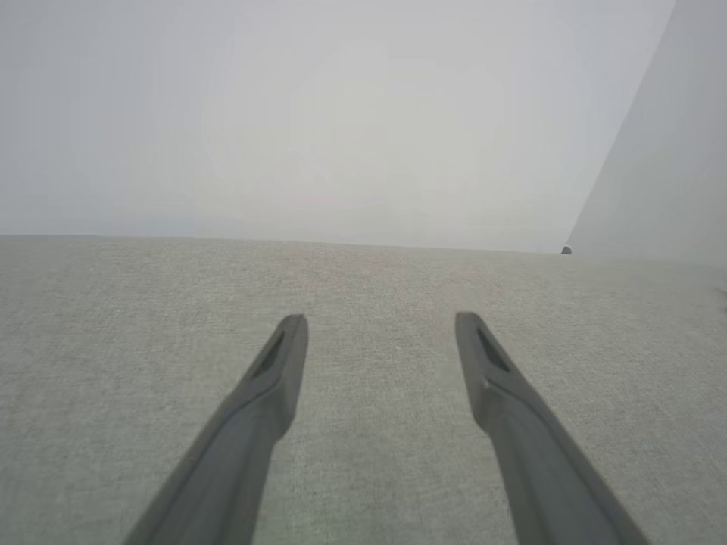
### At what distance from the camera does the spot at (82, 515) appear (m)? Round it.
~0.15 metres

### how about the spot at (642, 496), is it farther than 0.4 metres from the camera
no

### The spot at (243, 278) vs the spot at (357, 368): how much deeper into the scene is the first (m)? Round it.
~0.07 metres

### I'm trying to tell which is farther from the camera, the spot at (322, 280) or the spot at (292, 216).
the spot at (292, 216)

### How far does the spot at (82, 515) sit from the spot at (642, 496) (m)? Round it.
~0.26 metres

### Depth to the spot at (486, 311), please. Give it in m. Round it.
~0.30 metres

